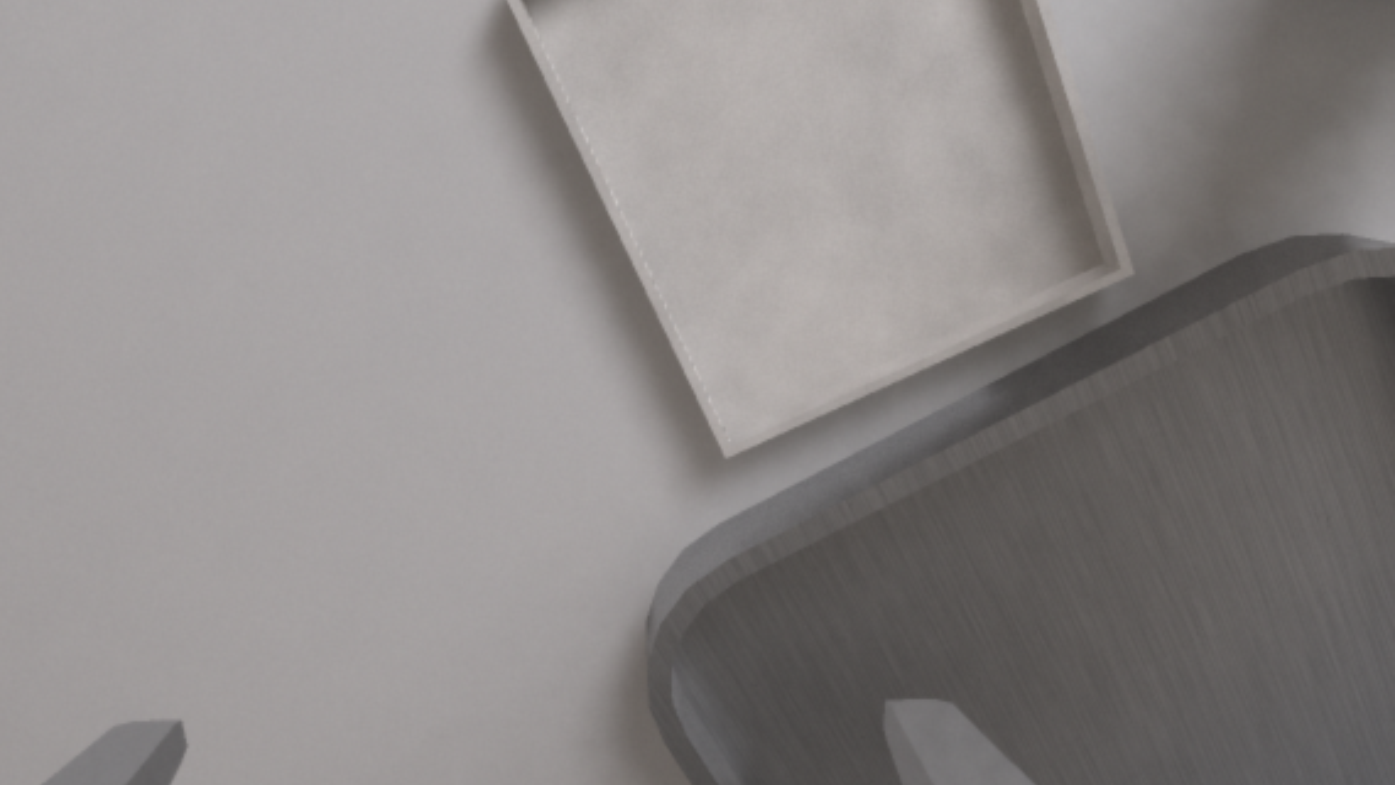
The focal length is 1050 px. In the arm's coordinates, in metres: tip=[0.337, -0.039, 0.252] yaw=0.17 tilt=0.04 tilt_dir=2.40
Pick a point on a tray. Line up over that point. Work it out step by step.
Tray: pixel (824, 145)
Spot straight below the gripper: (598, 322)
Offset right in the image ~ 0.068 m
Offset up in the image ~ 0.050 m
Image right, in the arm's axes = (cos(yaw), sin(yaw)) = (cos(0.17), sin(0.17)) = (0.986, 0.169)
Image up, in the arm's axes = (-sin(yaw), cos(yaw)) = (-0.169, 0.986)
Move = offset right * image right + offset up * image up = 0.068 * (0.986, 0.169) + 0.050 * (-0.169, 0.986) = (0.059, 0.061) m
Goal = tip + move = (0.337, -0.039) + (0.059, 0.061) = (0.396, 0.022) m
Length of the move = sqrt(0.059**2 + 0.061**2) = 0.085 m
Lined up to begin with (within 0.02 m)? 0.085 >= 0.02, so no
